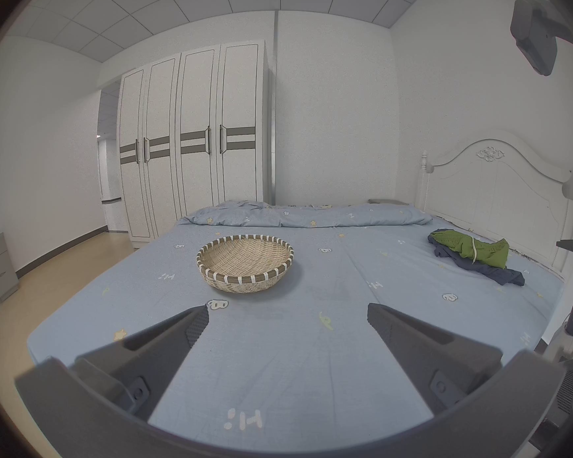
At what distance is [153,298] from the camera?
36.1 centimetres

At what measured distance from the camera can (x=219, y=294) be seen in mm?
403

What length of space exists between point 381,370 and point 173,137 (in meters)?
1.865

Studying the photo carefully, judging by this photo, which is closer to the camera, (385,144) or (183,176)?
(183,176)

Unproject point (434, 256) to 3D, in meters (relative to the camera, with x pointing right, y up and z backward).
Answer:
(0.612, -0.119, -0.565)

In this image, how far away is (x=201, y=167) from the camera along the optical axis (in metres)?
1.337

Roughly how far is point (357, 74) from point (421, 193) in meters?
1.565

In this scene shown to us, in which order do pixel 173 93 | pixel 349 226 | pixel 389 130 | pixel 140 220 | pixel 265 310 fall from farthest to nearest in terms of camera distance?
pixel 389 130 > pixel 140 220 > pixel 173 93 > pixel 349 226 > pixel 265 310

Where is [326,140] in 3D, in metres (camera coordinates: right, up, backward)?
(0.447, 0.998, -1.759)

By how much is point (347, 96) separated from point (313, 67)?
1.688ft

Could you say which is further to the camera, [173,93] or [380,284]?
[173,93]

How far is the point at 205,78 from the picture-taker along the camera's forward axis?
3.528ft

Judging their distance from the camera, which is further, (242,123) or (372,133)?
(372,133)

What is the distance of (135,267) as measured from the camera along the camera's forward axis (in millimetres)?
477

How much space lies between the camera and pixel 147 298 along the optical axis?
0.354 m

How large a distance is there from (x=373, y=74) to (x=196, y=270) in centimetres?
258.1

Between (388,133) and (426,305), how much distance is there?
2141mm

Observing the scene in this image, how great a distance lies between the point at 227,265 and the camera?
0.530 m

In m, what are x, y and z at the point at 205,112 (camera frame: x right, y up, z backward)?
(-0.690, 0.974, -1.185)

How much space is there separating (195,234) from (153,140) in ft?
3.974

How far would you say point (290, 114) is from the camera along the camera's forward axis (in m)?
1.657

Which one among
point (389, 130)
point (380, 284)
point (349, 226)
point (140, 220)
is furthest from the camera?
point (389, 130)

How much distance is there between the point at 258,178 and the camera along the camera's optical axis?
1388 mm
